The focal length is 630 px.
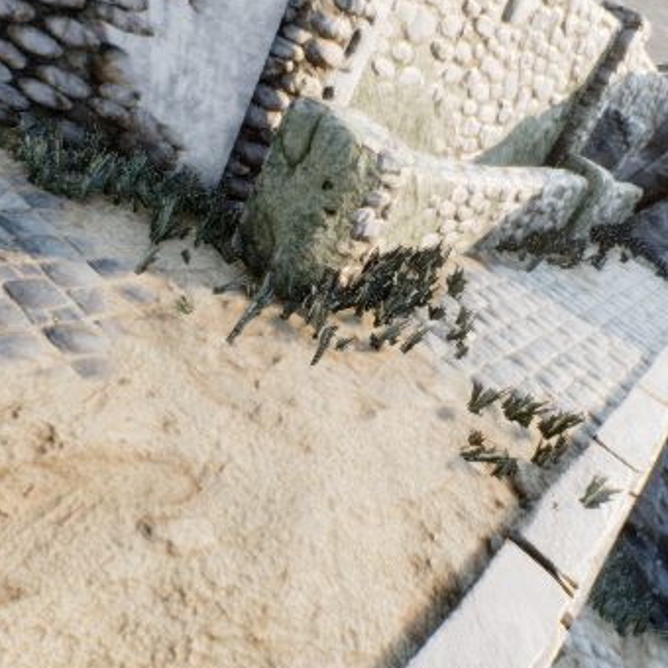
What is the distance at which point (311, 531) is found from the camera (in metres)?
2.72

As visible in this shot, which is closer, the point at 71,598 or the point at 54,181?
the point at 71,598

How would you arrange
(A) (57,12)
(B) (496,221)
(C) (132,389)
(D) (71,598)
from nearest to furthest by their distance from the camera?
(D) (71,598) < (C) (132,389) < (A) (57,12) < (B) (496,221)

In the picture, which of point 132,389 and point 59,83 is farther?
point 59,83

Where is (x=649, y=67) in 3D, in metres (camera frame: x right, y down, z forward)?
(5.50, -4.65, 9.96)

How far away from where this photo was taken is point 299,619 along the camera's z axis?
238 centimetres

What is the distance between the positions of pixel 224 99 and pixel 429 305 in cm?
209

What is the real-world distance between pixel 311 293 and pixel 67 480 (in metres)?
2.03

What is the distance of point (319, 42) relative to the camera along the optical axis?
4096mm

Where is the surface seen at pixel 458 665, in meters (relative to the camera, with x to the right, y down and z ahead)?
(0.46, 1.16, 2.31)

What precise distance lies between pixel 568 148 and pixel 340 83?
18.5 feet

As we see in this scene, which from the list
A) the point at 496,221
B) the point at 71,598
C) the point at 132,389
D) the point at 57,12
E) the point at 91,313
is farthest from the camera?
the point at 496,221

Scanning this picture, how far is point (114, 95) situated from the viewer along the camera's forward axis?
443cm

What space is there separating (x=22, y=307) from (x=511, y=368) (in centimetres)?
325

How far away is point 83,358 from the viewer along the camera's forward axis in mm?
3041

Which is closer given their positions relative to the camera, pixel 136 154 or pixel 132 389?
pixel 132 389

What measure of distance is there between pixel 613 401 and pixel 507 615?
2968mm

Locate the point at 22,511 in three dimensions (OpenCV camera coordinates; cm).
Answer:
(-102, 58, 234)

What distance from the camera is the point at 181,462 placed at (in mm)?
2763

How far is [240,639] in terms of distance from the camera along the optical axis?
2.25m

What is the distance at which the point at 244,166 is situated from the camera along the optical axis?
4.49 m

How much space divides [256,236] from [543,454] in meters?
2.30

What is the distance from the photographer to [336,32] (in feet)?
13.5
